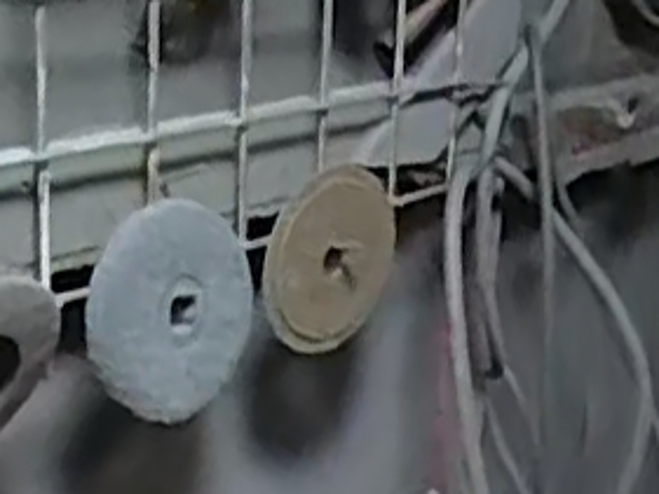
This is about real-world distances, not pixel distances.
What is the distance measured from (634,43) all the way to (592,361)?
247 mm

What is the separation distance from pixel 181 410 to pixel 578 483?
2.168 ft

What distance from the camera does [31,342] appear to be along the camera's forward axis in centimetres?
46.2

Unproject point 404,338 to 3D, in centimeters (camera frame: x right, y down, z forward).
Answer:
(4.2, 5.1, 74.9)

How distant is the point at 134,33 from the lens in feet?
1.721

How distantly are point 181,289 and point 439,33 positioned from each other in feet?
0.718

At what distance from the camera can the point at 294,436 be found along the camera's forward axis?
27.85 inches

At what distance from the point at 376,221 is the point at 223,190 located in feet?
0.300

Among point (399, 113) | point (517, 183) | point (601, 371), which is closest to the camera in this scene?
point (399, 113)

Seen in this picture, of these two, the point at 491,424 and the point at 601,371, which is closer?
the point at 491,424

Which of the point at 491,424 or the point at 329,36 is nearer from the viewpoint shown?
the point at 329,36

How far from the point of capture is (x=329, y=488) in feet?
2.464

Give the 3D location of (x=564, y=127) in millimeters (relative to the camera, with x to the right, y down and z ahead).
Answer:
(156, -80, 895)

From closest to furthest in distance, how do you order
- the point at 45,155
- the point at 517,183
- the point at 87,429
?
the point at 45,155 < the point at 87,429 < the point at 517,183

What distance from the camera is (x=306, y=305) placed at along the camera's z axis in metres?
0.609

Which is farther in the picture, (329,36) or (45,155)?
(329,36)

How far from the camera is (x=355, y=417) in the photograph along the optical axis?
0.751 m

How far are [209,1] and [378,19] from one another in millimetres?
123

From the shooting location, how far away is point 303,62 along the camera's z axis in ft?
1.997

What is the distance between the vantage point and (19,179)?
18.72 inches

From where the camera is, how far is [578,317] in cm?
101.5

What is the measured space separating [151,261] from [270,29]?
0.142 m

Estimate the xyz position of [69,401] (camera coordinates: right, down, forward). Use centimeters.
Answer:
(-10.9, 6.5, 56.2)
